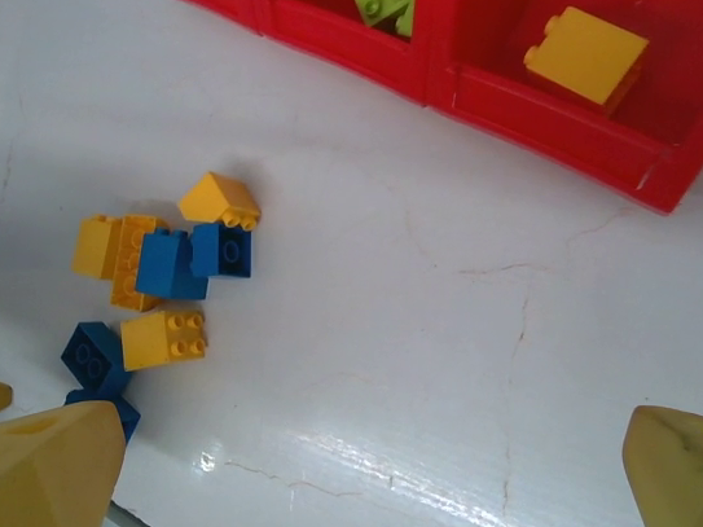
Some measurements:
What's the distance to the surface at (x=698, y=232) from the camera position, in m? about 0.218 m
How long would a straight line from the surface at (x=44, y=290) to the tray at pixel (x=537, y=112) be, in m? about 0.399 m
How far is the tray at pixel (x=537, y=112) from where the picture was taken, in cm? about 21.2 cm
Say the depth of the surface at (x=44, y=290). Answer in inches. about 16.5 in
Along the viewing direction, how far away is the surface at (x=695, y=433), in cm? about 7.8 cm
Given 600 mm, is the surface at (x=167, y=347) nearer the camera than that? yes
